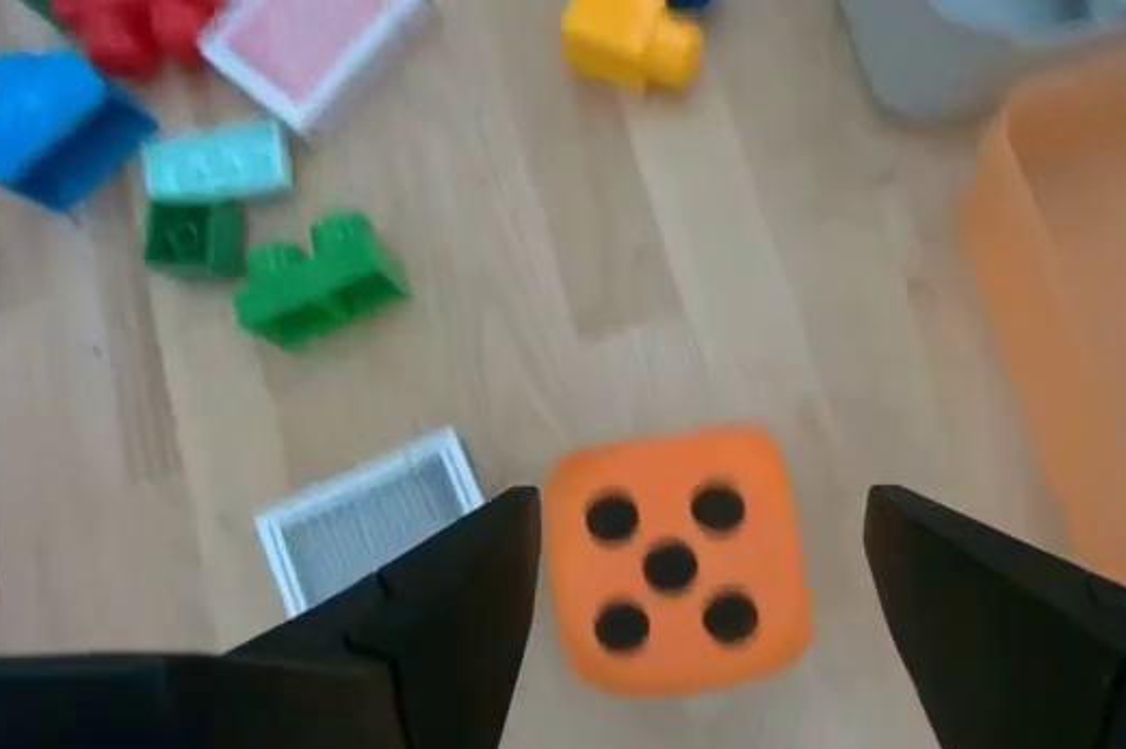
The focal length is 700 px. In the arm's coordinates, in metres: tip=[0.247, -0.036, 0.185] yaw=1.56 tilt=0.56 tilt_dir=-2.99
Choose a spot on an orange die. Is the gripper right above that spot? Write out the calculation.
Orange die: pixel (670, 529)
Going straight down, the gripper lands at: (701, 520)
Error right in the image ~ -0.009 m
Error up in the image ~ -0.003 m
Image right, in the arm's axes = (cos(yaw), sin(yaw)) = (cos(1.56), sin(1.56)) = (0.011, 1.000)
Image up, in the arm's axes = (-sin(yaw), cos(yaw)) = (-1.000, 0.011)
Move = error right * image right + error up * image up = -0.009 * (0.011, 1.000) + (-0.003) * (-1.000, 0.011) = (0.003, -0.009) m
Target = tip + move = (0.247, -0.036) + (0.003, -0.009) = (0.250, -0.045) m
Distance to move = sqrt(0.003**2 + (-0.009)**2) = 0.009 m
Lined up (within 0.02 m)? 0.009 < 0.02, so yes
